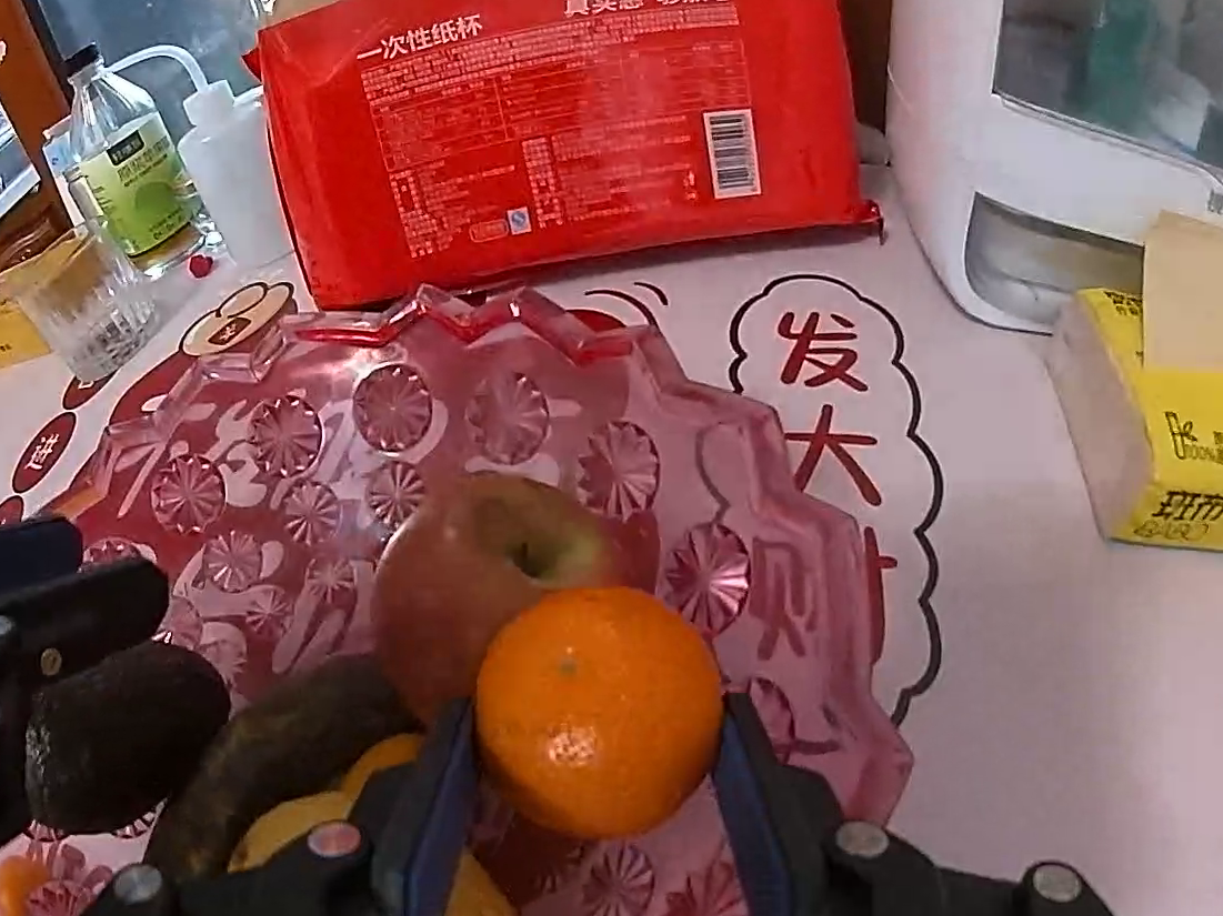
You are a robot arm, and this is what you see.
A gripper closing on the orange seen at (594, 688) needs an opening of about 4 cm.
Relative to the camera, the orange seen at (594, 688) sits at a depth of 10 cm.
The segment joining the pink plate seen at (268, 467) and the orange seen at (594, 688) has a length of 17 cm.
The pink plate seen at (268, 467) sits 22 cm from the camera.
